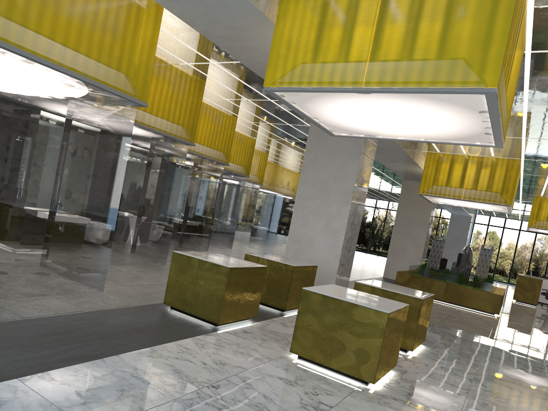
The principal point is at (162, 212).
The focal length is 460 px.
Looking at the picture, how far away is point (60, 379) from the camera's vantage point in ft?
16.4

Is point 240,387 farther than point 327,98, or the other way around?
point 327,98

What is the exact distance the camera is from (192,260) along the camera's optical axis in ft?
28.1

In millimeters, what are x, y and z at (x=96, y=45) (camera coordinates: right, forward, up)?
(-1149, 7970, 2909)

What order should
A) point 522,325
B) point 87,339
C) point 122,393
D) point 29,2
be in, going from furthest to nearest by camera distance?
1. point 522,325
2. point 29,2
3. point 87,339
4. point 122,393

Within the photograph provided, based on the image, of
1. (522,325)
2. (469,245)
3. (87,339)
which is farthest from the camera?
(469,245)

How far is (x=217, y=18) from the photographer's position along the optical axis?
7.92 m

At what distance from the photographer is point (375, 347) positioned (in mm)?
6517

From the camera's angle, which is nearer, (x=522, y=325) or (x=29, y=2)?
(x=29, y=2)

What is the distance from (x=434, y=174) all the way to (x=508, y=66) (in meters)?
13.9

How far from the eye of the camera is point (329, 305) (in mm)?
6962

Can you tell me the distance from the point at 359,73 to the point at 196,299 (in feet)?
15.2

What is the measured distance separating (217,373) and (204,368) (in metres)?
0.19

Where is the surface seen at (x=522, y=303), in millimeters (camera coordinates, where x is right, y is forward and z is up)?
(19419, 24690, -4933)

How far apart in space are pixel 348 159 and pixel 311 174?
44.0 inches

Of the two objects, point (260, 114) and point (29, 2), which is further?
point (260, 114)

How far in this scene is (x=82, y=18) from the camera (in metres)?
7.65

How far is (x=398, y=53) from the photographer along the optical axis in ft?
20.0

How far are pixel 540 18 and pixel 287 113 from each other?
9.61m

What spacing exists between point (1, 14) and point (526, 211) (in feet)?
128

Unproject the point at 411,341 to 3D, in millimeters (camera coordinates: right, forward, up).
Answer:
(4811, 8870, -2510)

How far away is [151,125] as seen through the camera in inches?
498

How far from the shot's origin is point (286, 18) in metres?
7.14
